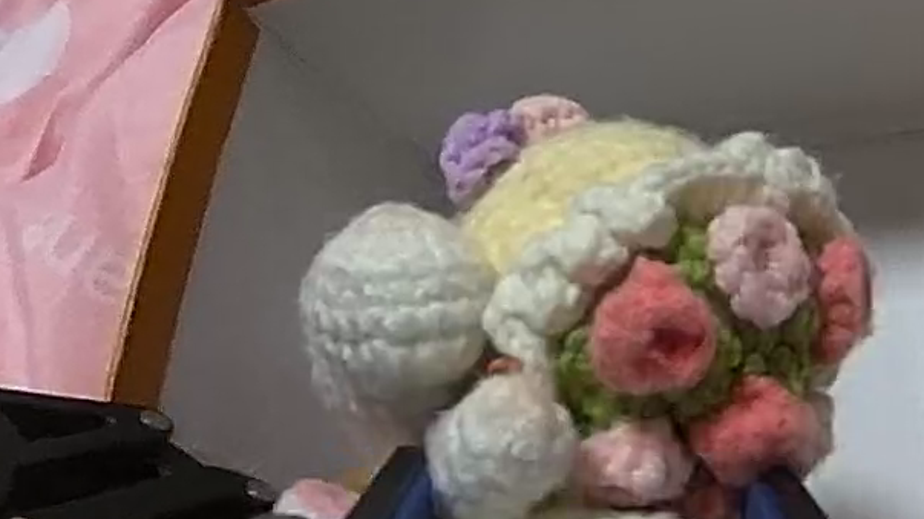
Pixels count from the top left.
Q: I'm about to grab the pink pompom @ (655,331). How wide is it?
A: 1.4 cm
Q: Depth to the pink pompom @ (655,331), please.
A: 13.0 cm
